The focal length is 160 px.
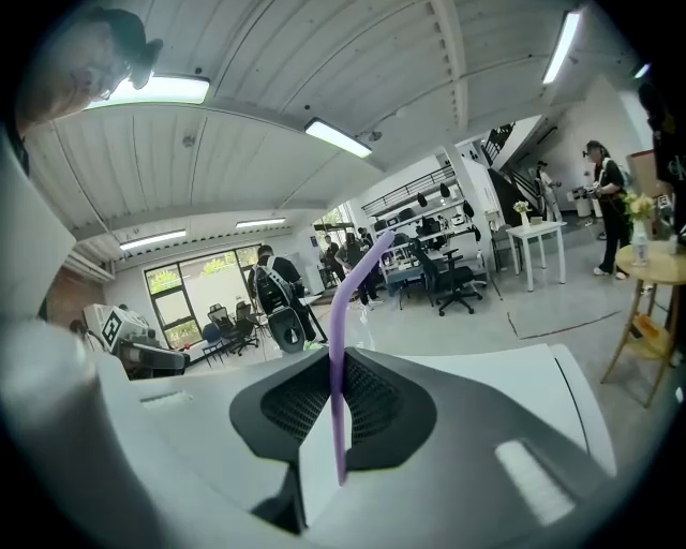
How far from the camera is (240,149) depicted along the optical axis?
5.159ft

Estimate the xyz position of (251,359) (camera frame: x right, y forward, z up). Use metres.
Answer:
(-1.707, 2.641, -1.686)

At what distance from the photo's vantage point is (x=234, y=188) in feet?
7.506

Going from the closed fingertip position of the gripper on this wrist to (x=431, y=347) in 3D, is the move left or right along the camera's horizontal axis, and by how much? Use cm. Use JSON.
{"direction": "right", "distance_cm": 94.0}

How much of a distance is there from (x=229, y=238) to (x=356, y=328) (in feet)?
14.149

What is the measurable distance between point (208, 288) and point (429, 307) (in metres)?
5.388

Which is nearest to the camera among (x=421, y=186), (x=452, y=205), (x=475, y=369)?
(x=475, y=369)

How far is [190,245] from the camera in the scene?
3.415 metres

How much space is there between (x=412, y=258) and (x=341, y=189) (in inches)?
108.75

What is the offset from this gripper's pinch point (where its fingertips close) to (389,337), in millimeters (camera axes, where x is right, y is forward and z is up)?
(635, 1872, -805)

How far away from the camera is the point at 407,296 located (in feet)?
9.821

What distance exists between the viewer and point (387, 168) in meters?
3.240

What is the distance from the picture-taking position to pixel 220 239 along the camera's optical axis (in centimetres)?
400.4

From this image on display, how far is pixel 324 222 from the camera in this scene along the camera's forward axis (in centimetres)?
538.2

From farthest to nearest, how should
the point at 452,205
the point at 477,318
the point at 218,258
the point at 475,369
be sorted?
the point at 218,258, the point at 452,205, the point at 477,318, the point at 475,369

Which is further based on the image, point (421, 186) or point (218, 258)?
point (421, 186)

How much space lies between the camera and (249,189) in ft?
8.276

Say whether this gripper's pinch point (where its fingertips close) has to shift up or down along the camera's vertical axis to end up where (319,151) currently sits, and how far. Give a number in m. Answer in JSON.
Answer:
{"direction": "up", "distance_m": 1.965}

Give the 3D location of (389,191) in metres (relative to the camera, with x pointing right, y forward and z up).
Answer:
(2.613, 8.073, 4.306)

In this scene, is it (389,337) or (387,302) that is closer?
(389,337)

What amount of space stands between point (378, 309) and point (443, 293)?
1176 mm

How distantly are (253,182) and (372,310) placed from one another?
3146 mm

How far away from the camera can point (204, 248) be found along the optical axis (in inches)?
145.20

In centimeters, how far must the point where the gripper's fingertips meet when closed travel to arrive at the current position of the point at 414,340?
196.0

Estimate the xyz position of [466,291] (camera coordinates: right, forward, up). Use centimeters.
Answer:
(189.5, 209.0, -30.2)

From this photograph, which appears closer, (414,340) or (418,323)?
(414,340)

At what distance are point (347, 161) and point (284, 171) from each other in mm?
1203
